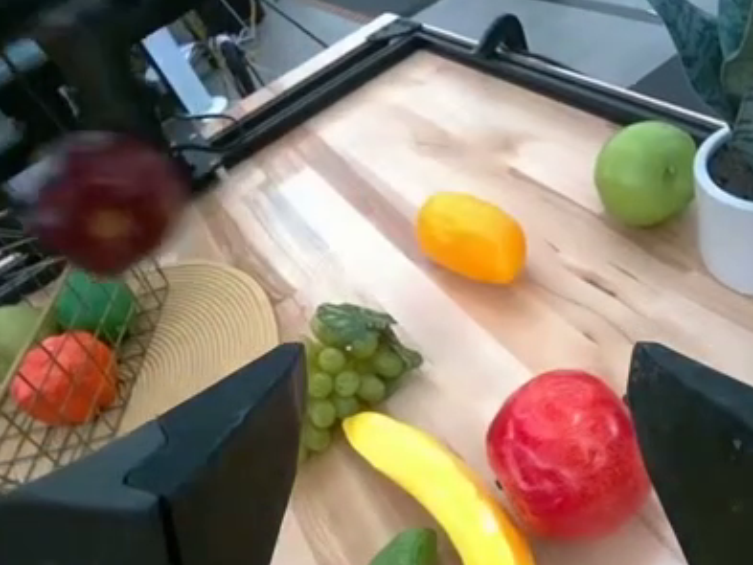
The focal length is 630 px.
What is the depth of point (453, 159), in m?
0.614
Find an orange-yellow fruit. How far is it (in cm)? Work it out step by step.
Location: (472, 236)
Endpoints: (456, 274), (487, 202)
Size in pixels = √((487 − 456)² + (274 − 202)²) = 78 px
Real size ≈ 5.8 cm
Distance from the camera = focal length × real size ÷ size in pixels = 630 × 5.8 ÷ 78 = 46.8 cm
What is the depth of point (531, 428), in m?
0.295
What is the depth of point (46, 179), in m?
0.273
